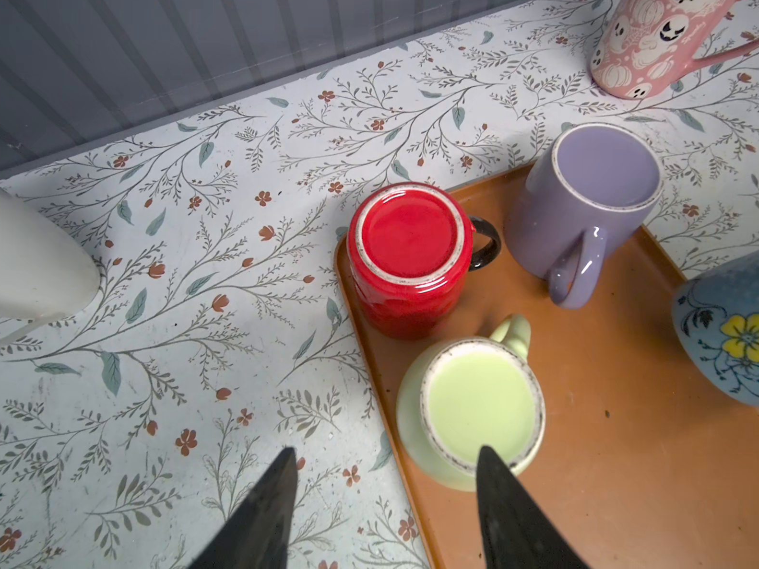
1. When the pale green mug at (x=469, y=396) is pulled away from the white mug at (x=5, y=266), which side of the pale green mug at (x=469, y=396) goes last, left or right?
A: right
B: left
B
2. If a conveyor moved the white mug at (x=5, y=266) sideways until it reached the gripper, would it carry the white mug at (x=5, y=266) left or right in the camera image?
A: left
B: right
B
3. After rotating the photo 90 degrees counterclockwise, is the purple mug at (x=594, y=184) higher or lower than the pale green mug at (x=469, y=396)?
A: higher
B: lower
A
4. To stop the red mug at (x=411, y=228) from being pushed sideways into the pink mug at (x=658, y=30), which side of the red mug at (x=411, y=228) should a stopper go on, left or right, as the camera sees it?
A: right
B: left
A
5. Trimming the image upward from its lower edge, which of the pink mug at (x=658, y=30) or the white mug at (x=5, y=266) is the first to be trimmed off?
A: the pink mug
B: the white mug
B
6. If the gripper must move toward the purple mug at (x=594, y=184), should it shift right or left in this view?
A: left
B: right
B
